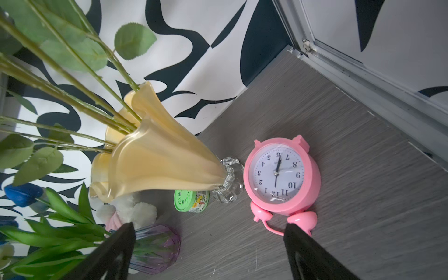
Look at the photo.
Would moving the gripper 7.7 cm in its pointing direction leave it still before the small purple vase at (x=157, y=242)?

Yes

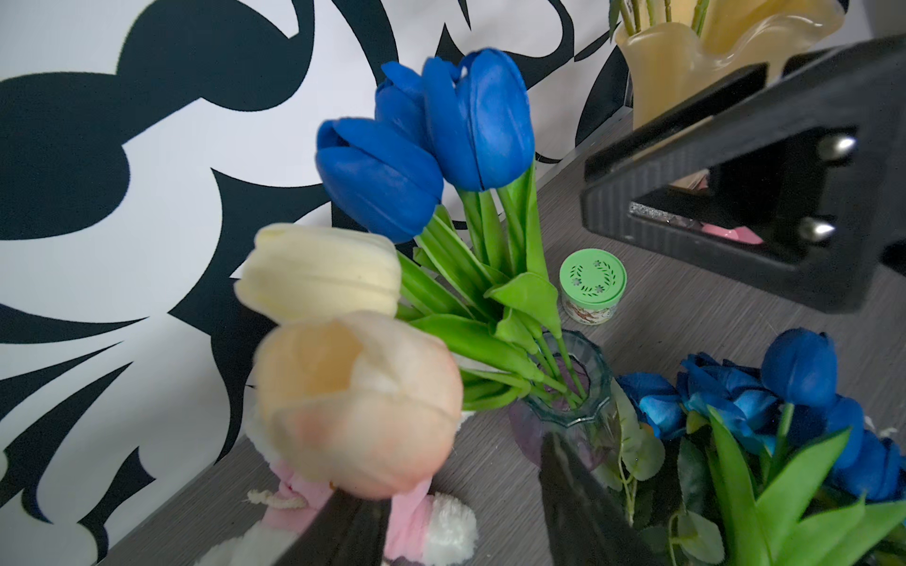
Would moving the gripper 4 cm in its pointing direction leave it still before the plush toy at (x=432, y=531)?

Yes

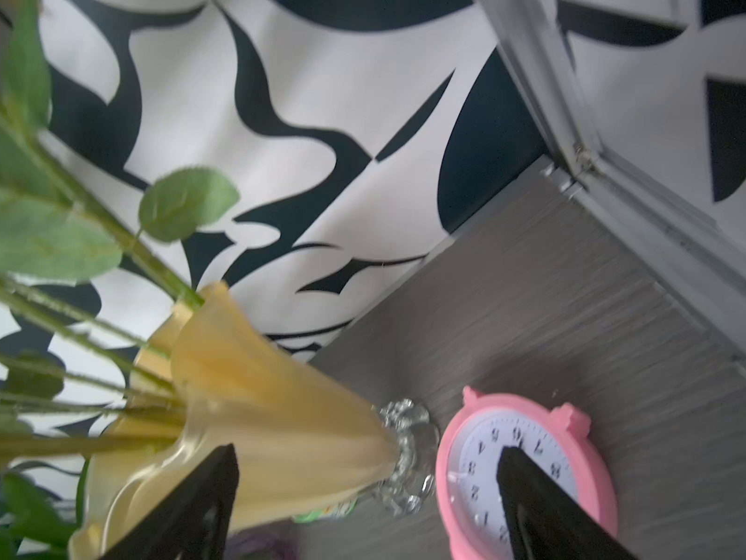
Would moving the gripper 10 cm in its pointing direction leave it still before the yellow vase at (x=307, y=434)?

No

